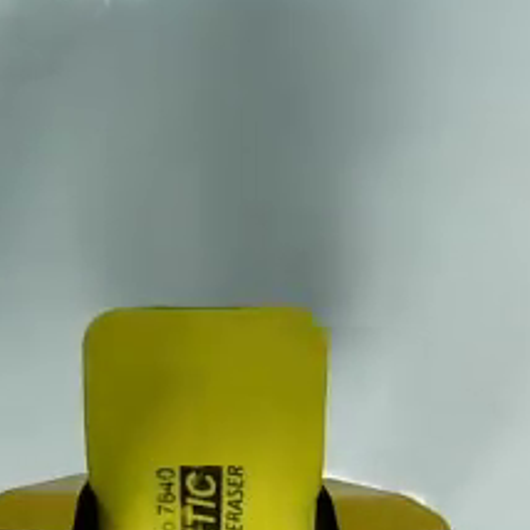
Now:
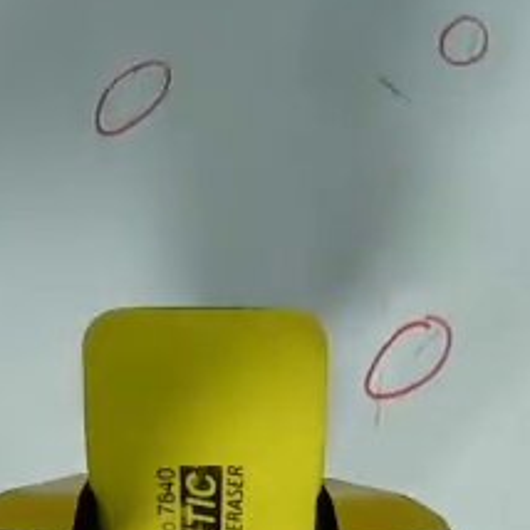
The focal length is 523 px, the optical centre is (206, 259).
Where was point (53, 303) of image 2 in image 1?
out of view
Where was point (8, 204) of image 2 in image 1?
out of view
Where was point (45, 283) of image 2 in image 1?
out of view
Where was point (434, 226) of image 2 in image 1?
out of view
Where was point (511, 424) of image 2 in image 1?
out of view
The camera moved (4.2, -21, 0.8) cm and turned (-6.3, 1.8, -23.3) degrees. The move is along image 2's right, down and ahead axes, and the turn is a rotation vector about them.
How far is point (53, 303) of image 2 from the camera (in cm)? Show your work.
Same point in image 1: out of view, so can't triangulate
Estimated depth ≈ 21.0 cm
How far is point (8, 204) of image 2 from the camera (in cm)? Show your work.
Same point in image 1: out of view, so can't triangulate
Estimated depth ≈ 21.7 cm
